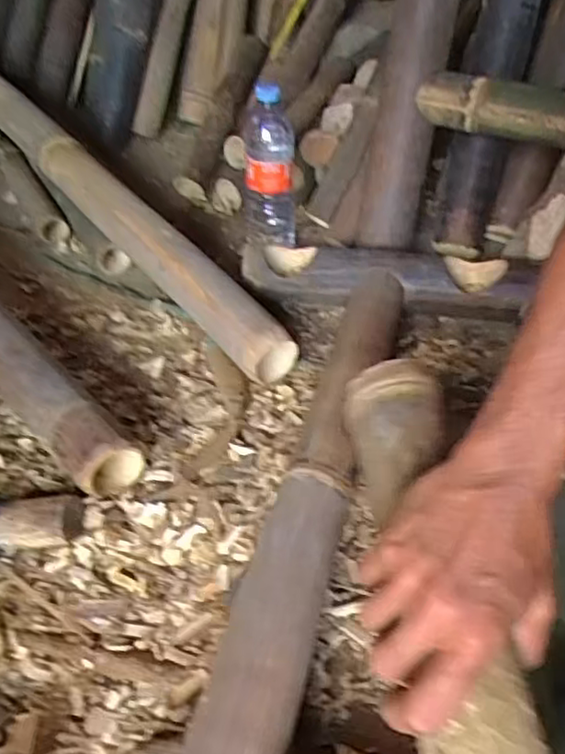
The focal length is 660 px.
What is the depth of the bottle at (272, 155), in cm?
96.4
